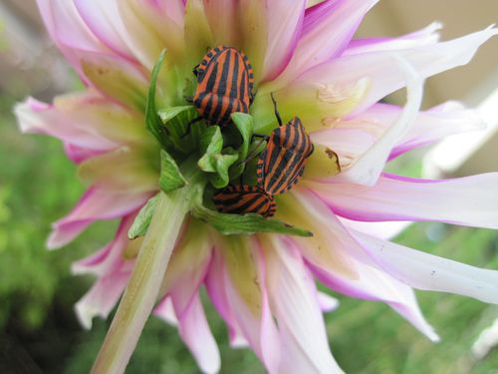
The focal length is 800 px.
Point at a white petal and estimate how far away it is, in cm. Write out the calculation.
Location: (389, 138)
Endpoints: (359, 184), (420, 79)
Size in the image = √((420 − 359)² + (184 − 79)²) = 121 px
Actual size ≈ 1.5 cm
Depth = focal length × actual size / size in the image = 800 × 1.5 / 121 = 9.9 cm
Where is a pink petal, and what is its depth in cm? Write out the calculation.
Location: (358, 268)
Endpoints: (300, 200), (435, 338)
Size in the image = √((435 − 300)² + (338 − 200)²) = 193 px
Actual size ≈ 2.9 cm
Depth = focal length × actual size / size in the image = 800 × 2.9 / 193 = 12.0 cm
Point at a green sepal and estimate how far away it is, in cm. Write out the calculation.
Location: (241, 221)
Endpoints: (190, 209), (312, 235)
Size in the image = √((312 − 190)² + (235 − 209)²) = 125 px
Actual size ≈ 1.6 cm
Depth = focal length × actual size / size in the image = 800 × 1.6 / 125 = 10.2 cm
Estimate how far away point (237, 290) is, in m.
0.124
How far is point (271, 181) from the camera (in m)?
0.107
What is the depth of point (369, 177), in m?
0.097
